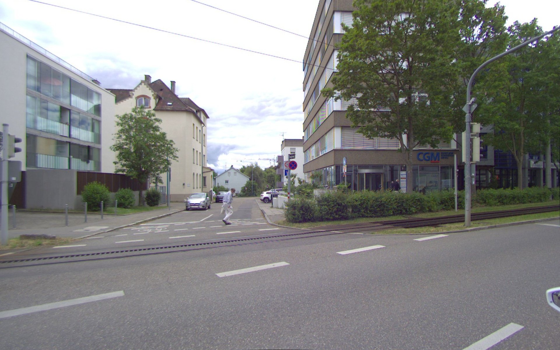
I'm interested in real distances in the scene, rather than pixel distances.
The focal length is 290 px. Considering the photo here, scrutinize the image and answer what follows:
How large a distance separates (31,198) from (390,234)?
67.7 ft

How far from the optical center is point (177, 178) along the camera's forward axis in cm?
3915

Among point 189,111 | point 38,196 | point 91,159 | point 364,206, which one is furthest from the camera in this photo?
point 189,111

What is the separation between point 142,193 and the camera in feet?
92.5

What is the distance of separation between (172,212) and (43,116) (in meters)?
12.8

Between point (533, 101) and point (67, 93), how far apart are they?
3784cm

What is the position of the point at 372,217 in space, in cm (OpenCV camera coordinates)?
(406, 174, 1296)

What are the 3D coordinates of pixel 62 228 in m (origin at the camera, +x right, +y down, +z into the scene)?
(-8.24, 1.84, 10.76)

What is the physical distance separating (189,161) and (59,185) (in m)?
22.4

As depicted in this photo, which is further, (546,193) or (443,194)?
(546,193)

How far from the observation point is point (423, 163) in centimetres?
2589

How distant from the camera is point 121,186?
22.5 metres

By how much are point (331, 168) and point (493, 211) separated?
1271 cm

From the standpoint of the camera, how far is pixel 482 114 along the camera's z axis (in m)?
19.7

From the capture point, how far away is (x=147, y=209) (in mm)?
20907

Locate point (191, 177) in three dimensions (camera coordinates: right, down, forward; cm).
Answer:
(-1273, 9, 4019)

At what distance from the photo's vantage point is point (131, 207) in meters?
20.6

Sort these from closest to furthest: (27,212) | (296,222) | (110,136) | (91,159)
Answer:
(296,222) → (27,212) → (91,159) → (110,136)

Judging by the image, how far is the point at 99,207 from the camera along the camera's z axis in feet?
50.3

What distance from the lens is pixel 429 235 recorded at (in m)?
8.32

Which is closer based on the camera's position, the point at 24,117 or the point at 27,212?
the point at 27,212

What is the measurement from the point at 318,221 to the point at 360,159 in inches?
606

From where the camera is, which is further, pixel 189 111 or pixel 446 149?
pixel 189 111
